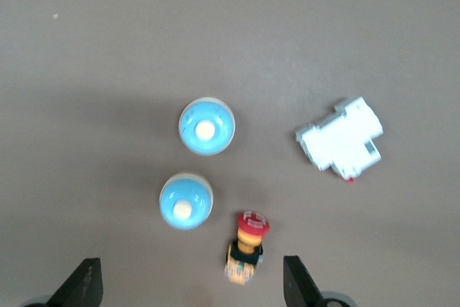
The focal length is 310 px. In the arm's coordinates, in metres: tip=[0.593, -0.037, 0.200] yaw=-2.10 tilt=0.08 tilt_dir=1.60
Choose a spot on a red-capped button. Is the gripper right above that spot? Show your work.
Red-capped button: pixel (252, 223)
Where the gripper would land: (213, 171)
Offset right in the picture ≈ 0.045 m
Offset up in the picture ≈ -0.056 m
Picture right, in the arm's axes = (cos(yaw), sin(yaw)) = (cos(-2.10), sin(-2.10)) = (-0.505, -0.863)
Picture up, in the arm's axes = (-sin(yaw), cos(yaw)) = (0.863, -0.505)
Move = offset right · picture right + offset up · picture up = 0.045 · (-0.505, -0.863) + (-0.056) · (0.863, -0.505) = (-0.071, -0.011) m
Target = tip + move = (0.593, -0.037) + (-0.071, -0.011) = (0.522, -0.048) m
Length of the move = √((-0.071)² + (-0.011)²) = 0.072 m
Lined up (within 0.02 m)? 0.072 ≥ 0.02, so no
